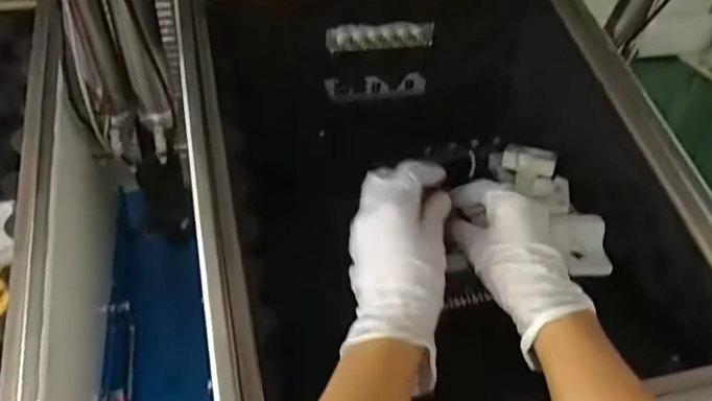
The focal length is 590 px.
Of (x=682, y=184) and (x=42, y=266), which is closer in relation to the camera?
(x=42, y=266)

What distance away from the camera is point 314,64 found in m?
0.593

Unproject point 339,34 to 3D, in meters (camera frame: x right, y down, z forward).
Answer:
(-0.016, -0.163, 0.581)

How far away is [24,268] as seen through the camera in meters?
0.371

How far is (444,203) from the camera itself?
437mm

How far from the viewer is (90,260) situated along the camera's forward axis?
489 mm

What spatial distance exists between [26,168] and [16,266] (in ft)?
0.259

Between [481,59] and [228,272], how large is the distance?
1.254 feet

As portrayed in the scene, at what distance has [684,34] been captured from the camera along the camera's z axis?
1.045m

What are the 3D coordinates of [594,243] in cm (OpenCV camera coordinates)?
(20.8, 3.8, 51.5)

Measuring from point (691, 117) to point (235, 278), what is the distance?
3.076ft

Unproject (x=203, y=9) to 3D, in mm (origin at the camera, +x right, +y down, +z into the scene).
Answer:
(-135, -168, 521)

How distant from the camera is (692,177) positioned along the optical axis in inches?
18.38

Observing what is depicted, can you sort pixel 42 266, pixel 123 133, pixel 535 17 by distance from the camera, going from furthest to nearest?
pixel 535 17 → pixel 123 133 → pixel 42 266

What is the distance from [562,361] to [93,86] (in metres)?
0.394

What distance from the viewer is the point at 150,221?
0.654 m

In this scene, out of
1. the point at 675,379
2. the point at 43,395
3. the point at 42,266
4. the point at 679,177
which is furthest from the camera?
the point at 679,177

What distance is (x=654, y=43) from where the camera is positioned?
1114 mm

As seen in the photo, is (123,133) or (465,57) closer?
(123,133)

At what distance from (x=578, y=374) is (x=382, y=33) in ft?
1.253

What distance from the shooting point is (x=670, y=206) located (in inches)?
18.33

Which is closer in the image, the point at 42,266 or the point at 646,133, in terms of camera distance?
the point at 42,266

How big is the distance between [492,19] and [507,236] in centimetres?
29.2
